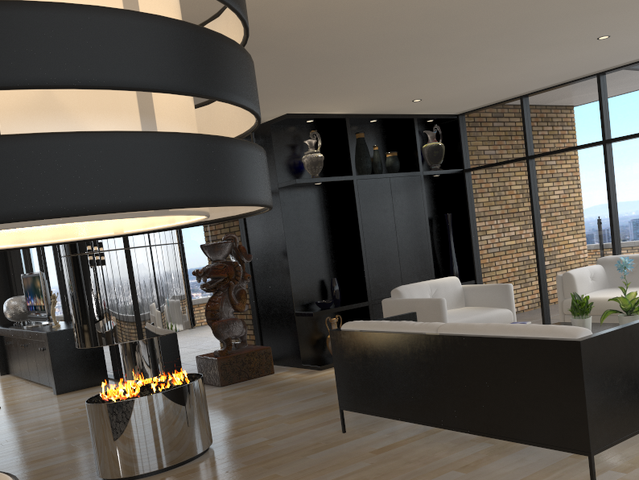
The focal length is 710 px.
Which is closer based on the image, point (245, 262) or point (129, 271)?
point (129, 271)

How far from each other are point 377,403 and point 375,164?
14.1 ft

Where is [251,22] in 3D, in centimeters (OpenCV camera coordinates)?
(-41, -131, 445)

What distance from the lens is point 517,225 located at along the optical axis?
28.0 feet

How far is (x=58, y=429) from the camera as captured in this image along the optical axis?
6326mm

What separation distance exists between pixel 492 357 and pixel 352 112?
4702 millimetres

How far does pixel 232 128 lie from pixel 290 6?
139 inches

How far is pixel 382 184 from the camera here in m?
8.26

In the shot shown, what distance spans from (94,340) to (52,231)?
3.95m

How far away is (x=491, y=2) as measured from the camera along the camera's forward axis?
4639 millimetres

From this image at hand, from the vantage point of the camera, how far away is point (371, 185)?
8.17m

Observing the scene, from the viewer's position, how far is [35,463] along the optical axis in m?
5.25

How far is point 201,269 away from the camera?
25.0ft

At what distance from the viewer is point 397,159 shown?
8553 millimetres

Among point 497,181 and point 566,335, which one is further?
point 497,181

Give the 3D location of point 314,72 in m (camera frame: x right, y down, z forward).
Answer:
(-0.04, -1.35, 5.94)

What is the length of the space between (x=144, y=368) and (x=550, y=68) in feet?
15.7

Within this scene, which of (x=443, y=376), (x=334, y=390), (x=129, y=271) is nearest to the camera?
(x=443, y=376)

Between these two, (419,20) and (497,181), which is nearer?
(419,20)

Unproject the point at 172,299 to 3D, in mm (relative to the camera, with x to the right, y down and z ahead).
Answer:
(-985, 399, 4778)

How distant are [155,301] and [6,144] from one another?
423 centimetres

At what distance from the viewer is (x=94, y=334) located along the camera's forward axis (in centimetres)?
448

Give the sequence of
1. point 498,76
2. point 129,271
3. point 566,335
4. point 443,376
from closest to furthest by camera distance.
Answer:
point 566,335
point 443,376
point 129,271
point 498,76
